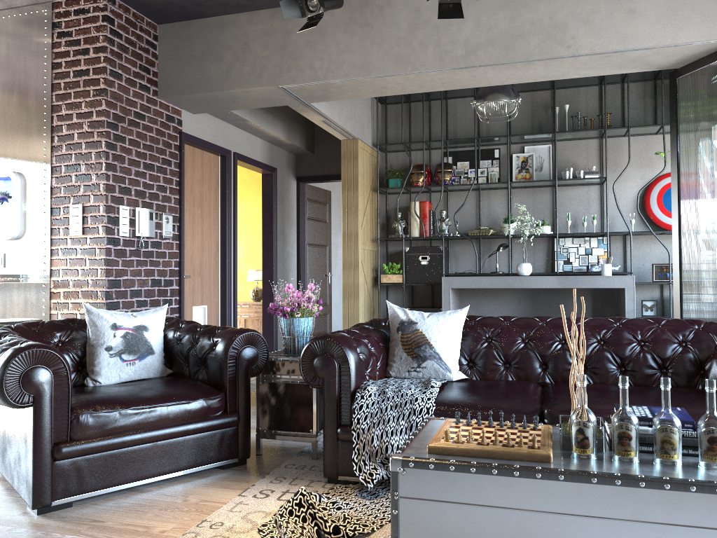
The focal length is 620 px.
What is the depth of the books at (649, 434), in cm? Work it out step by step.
Edge pixels: (606, 432), (697, 441)
Real span ≈ 34.3 cm
Span in pixels = √((697 - 606)² + (441 - 432)²) = 91 px
Depth = focal length × real span / span in pixels = 620 × 34.3 / 91 = 233.7 cm
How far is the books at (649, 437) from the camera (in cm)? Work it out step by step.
Edge pixels: (607, 437), (697, 439)
Real span ≈ 34.1 cm
Span in pixels = √((697 - 607)² + (439 - 437)²) = 90 px
Depth = focal length × real span / span in pixels = 620 × 34.1 / 90 = 234.9 cm
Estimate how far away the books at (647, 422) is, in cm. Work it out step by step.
Edge pixels: (631, 406), (696, 436)
Real span ≈ 26.8 cm
Span in pixels = √((696 - 631)² + (436 - 406)²) = 72 px
Depth = focal length × real span / span in pixels = 620 × 26.8 / 72 = 230.8 cm
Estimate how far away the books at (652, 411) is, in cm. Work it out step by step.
Edge pixels: (614, 411), (692, 418)
Real span ≈ 29.5 cm
Span in pixels = √((692 - 614)² + (418 - 411)²) = 78 px
Depth = focal length × real span / span in pixels = 620 × 29.5 / 78 = 234.5 cm
